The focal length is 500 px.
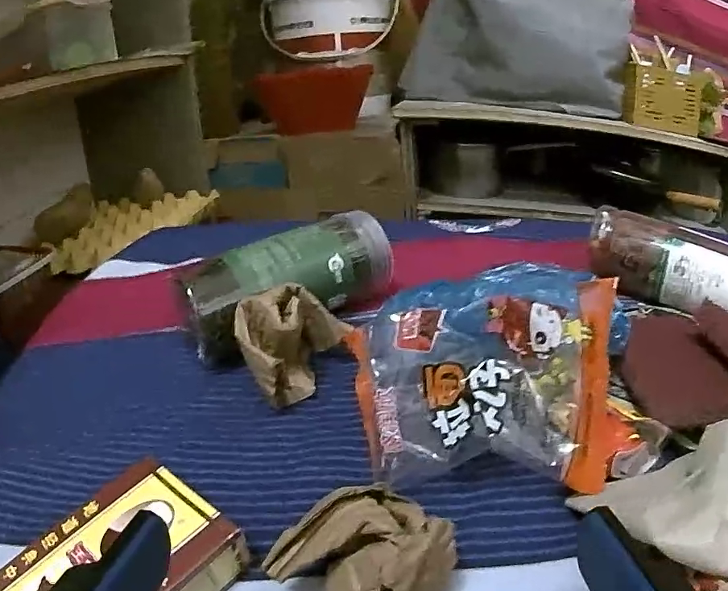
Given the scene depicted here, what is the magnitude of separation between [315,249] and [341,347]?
0.059 meters

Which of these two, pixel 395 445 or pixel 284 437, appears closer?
pixel 395 445

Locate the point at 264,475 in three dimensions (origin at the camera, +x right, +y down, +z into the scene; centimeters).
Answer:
(-4.2, 7.5, 19.7)

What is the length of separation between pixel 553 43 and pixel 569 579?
0.978m

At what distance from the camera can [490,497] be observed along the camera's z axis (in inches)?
7.02

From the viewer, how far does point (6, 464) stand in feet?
0.659

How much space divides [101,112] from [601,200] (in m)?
1.011

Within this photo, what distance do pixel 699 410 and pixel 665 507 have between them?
0.071 meters

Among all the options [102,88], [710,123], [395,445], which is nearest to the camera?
[395,445]

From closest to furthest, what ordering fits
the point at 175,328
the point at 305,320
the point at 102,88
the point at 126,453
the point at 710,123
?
the point at 126,453 → the point at 305,320 → the point at 175,328 → the point at 102,88 → the point at 710,123

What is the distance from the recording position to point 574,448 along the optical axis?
16.5 cm

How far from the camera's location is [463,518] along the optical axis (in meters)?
0.172

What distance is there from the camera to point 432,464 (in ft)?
0.569

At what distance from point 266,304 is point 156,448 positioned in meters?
0.087

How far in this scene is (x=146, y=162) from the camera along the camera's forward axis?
33.26 inches

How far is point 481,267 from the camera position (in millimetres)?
350

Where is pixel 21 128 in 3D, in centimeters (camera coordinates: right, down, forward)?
(-57.7, -31.2, 67.1)

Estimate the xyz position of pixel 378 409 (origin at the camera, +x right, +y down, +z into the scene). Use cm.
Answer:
(0.5, 4.2, 18.1)

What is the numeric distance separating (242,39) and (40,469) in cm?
110.4

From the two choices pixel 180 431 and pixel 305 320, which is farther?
pixel 305 320

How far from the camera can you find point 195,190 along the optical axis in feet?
2.815

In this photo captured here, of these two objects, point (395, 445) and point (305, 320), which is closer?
point (395, 445)

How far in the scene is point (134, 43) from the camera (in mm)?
739
